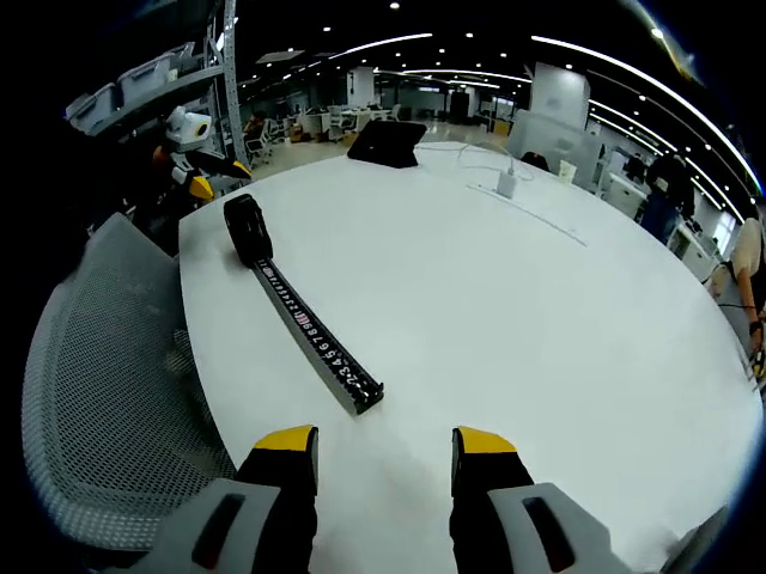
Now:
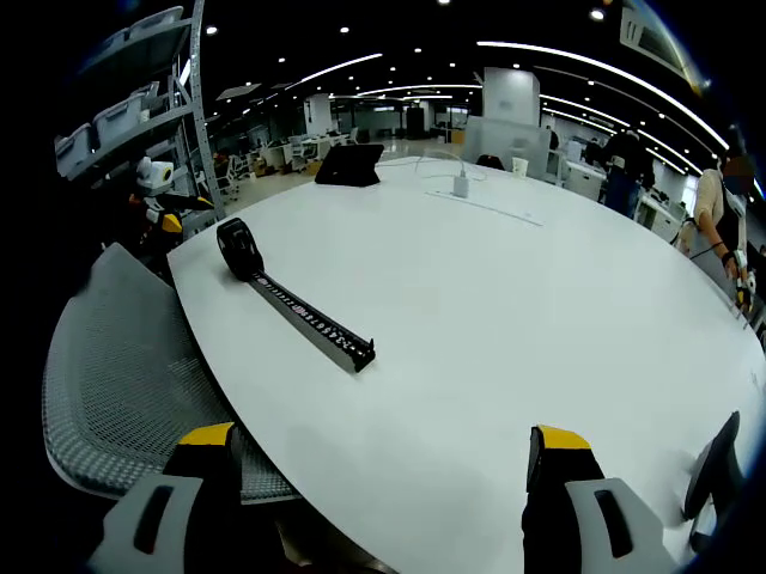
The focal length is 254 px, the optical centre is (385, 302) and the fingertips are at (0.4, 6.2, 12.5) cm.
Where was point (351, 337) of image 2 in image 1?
[357, 371]
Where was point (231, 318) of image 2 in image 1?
[231, 315]
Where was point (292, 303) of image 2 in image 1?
[296, 307]
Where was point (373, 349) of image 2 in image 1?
[381, 392]
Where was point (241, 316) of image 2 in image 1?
[242, 313]
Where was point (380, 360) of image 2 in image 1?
[385, 404]
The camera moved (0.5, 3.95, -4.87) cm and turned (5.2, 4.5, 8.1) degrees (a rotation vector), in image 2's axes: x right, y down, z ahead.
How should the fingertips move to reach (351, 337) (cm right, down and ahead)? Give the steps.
Same point in image 1: (357, 371)
Lens distortion: small
With the camera's turn undone = (357, 371) rotated by (-5.2, -4.5, -8.1) degrees = (348, 402)
Disparity in y = 402 − 337 = 65 px
Pixels from centre = 402 − 302 = 100 px
Depth = (focal length × move down − pixels from centre × move ahead) ÷ disparity = (254 × 3.95 − 100 × (-4.87)) ÷ 65 = (1003.3 − (-487)) ÷ 65 = 1490.3 ÷ 65 = 22.9 cm
Right of the camera = (x − centre x) × depth ÷ focal length = (351 − 385) × 22.9 ÷ 254 = -3.1 cm
Down from the camera = (y − centre y) × depth ÷ focal length = (337 − 302) × 22.9 ÷ 254 = 3.2 cm
Offset = (right, down, depth) − fingertips = (-3.1, 3.2, 22.9) − (0.4, 6.2, 12.5) = (-3.5, -3.0, 10.4) cm
If I closed now, would that point be between the fingertips? no
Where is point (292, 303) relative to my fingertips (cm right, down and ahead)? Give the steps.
Same point in image 1: (296, 307)
Lens distortion: small
With the camera's turn undone = (296, 307) rotated by (-5.2, -4.5, -8.1) degrees = (275, 345)
Disparity in y = 345 − 303 = 42 px
Pixels from centre = 345 − 302 = 43 px
Depth = (focal length × move down − pixels from centre × move ahead) ÷ disparity = (254 × 3.95 − 43 × (-4.87)) ÷ 42 = (1003.3 − (-209.41)) ÷ 42 = 1212.71 ÷ 42 = 28.9 cm
Right of the camera ≈ -11.1 cm
Down from the camera ≈ 0.1 cm
Offset = (right, down, depth) − fingertips = (-11.1, 0.1, 28.9) − (0.4, 6.2, 12.5) = (-11.5, -6.1, 16.4) cm
If I closed now, would that point be between the fingertips? no
